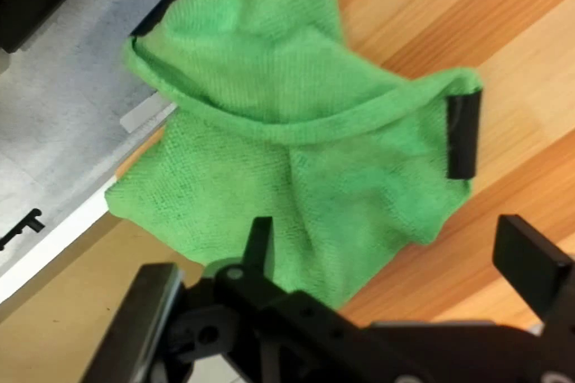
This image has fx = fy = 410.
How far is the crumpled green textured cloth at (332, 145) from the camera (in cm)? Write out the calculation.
Real size ≈ 15.9 cm
Opposite edges: (168, 98), (471, 186)
Size in the image = √((471 - 168)² + (186 - 98)²) = 316 px
Depth = focal length · real size / size in the image = 410 · 15.9 / 316 = 20.6 cm
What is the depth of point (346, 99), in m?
0.193
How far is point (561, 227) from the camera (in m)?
0.246
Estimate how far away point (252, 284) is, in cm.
10.9
